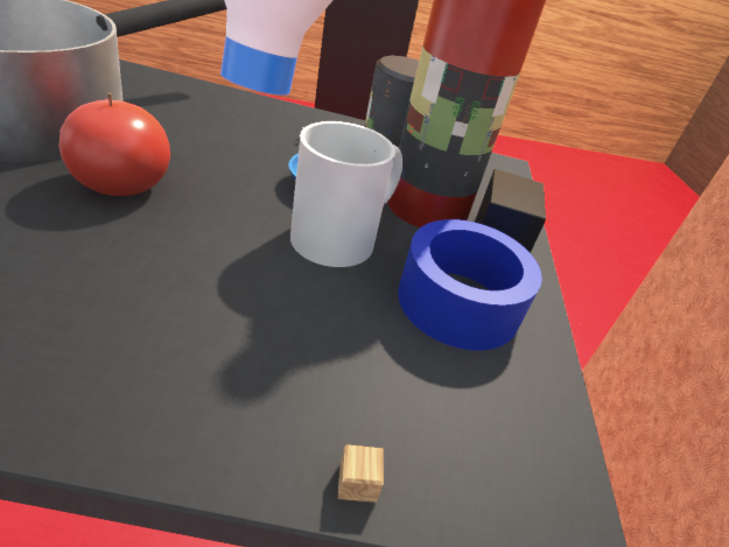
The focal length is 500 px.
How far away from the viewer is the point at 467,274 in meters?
0.441

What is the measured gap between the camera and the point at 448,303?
0.353 metres

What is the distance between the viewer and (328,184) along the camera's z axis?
0.375 meters

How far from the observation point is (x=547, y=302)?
435mm

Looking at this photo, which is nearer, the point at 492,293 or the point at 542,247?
the point at 492,293

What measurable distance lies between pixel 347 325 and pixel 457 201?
0.181 m

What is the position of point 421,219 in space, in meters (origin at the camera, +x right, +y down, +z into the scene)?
(0.057, -0.053, 0.487)

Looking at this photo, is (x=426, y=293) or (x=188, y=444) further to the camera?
(x=426, y=293)

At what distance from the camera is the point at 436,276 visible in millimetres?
357

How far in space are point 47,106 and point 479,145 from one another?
37.0 centimetres

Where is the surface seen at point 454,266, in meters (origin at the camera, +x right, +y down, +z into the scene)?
(0.080, -0.006, 0.438)

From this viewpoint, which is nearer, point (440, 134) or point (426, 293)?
point (426, 293)

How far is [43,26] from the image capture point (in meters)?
0.536

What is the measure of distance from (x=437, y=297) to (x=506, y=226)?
0.130m

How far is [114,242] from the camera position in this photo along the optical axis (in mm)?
400

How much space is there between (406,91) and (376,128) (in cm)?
5.5

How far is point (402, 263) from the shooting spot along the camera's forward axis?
443 mm
